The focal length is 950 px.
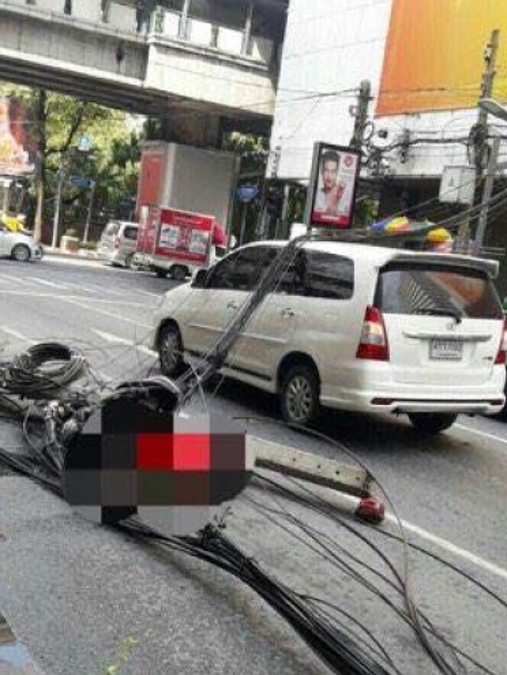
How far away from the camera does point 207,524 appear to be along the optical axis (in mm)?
5460

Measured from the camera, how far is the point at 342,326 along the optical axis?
853cm

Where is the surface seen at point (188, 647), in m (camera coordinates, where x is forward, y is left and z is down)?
(4.28, 0.30, 1.43)

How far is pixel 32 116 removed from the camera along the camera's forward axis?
5150 centimetres

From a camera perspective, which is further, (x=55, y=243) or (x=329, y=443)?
(x=55, y=243)

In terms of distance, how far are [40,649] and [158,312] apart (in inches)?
297

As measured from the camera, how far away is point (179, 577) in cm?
512

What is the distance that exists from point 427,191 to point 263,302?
66.0 feet

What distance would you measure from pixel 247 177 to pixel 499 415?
3310 cm

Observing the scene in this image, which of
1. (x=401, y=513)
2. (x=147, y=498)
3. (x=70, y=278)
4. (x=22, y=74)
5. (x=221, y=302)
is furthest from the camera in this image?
(x=22, y=74)

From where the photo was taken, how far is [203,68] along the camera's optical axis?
3485cm

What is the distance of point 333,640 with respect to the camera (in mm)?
4185

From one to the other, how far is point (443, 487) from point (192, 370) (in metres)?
2.33

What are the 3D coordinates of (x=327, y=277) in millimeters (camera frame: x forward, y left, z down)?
(8862, -689, -552)

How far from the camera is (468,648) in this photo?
179 inches

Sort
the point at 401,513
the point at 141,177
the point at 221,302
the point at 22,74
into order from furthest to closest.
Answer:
the point at 141,177, the point at 22,74, the point at 221,302, the point at 401,513

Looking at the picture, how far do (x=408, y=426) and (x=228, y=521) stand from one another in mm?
4211

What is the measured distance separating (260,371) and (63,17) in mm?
25189

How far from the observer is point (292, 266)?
9.35 metres

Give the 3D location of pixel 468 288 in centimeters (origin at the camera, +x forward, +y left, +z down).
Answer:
(862, -194, -44)

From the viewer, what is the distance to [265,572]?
16.5ft

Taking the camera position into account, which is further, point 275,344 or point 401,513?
point 275,344

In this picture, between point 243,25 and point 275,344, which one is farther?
point 243,25
